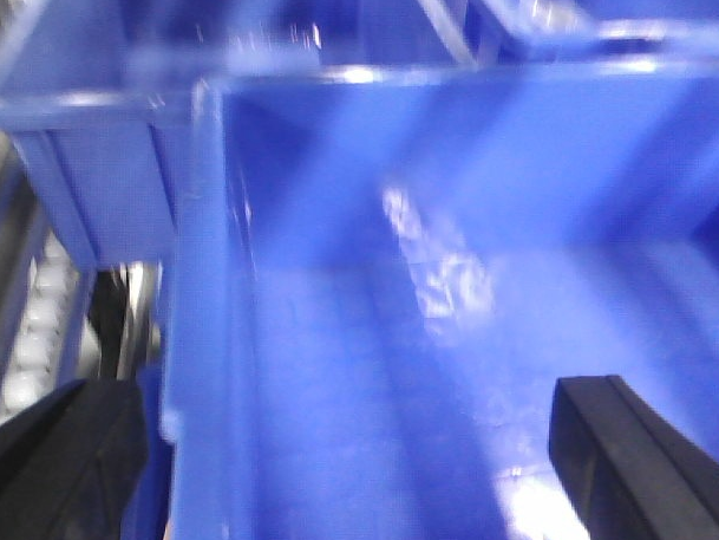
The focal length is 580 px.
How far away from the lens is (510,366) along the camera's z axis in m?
0.419

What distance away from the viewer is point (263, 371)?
0.406 metres

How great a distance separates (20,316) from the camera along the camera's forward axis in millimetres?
483

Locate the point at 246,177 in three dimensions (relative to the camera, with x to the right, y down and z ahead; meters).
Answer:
(-0.078, -0.063, 0.395)

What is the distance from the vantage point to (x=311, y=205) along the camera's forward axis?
1.390 ft

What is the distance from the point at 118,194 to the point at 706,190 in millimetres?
467

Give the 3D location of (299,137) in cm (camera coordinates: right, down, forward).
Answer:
(-4.0, -8.7, 38.1)

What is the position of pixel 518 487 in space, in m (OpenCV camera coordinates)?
(0.094, 0.128, 0.357)

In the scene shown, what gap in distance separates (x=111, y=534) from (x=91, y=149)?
37.3 centimetres

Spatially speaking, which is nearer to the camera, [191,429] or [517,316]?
[191,429]

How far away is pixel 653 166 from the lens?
446mm

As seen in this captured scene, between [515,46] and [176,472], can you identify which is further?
[515,46]

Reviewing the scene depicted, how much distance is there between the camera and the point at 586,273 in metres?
0.483

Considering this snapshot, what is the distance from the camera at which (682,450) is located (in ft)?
0.294

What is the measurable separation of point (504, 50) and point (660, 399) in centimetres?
26.2

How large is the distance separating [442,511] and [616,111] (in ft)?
0.939

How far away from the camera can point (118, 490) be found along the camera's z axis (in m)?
0.099

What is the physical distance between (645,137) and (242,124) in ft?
0.938

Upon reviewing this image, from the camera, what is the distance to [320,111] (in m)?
0.370

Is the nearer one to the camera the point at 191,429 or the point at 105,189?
the point at 191,429

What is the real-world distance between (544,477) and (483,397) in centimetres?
6.2
